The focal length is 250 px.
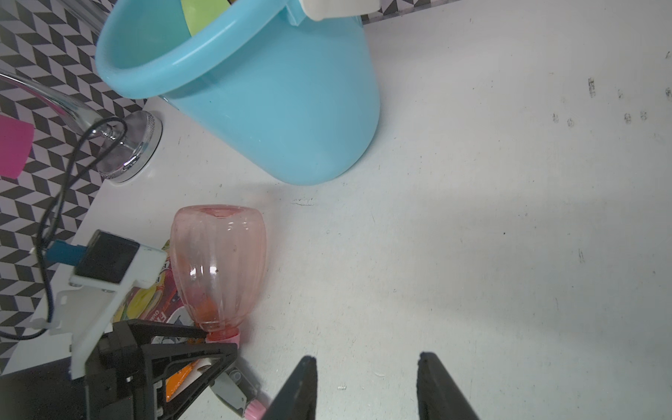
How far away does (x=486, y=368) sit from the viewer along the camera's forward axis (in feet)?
0.581

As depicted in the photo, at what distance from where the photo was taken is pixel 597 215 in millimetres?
185

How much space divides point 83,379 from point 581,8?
21.22 inches

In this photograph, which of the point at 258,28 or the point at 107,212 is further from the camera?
the point at 107,212

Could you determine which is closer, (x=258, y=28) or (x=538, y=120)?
(x=258, y=28)

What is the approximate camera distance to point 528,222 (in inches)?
7.94

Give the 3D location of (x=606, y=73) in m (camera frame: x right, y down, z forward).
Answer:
(0.252, -0.119, 0.224)

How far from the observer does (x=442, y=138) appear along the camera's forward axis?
0.858ft

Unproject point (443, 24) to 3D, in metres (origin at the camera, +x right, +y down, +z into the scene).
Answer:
(0.142, -0.226, 0.328)

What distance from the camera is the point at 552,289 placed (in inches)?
7.04

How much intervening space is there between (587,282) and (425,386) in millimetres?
183

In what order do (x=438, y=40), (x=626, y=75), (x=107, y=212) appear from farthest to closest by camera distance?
(x=107, y=212) → (x=438, y=40) → (x=626, y=75)

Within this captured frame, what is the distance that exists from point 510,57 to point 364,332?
0.311 metres

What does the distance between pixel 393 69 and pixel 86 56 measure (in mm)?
633

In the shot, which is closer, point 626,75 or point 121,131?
point 626,75

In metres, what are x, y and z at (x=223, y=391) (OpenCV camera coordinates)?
(-0.105, 0.159, 0.233)

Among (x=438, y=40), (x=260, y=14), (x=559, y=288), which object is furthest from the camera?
(x=438, y=40)

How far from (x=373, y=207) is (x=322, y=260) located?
74 millimetres

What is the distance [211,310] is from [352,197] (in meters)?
0.172

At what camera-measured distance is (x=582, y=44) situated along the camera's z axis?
244 millimetres

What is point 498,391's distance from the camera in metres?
0.169

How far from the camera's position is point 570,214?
0.192 m

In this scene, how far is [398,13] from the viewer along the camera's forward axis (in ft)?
1.260
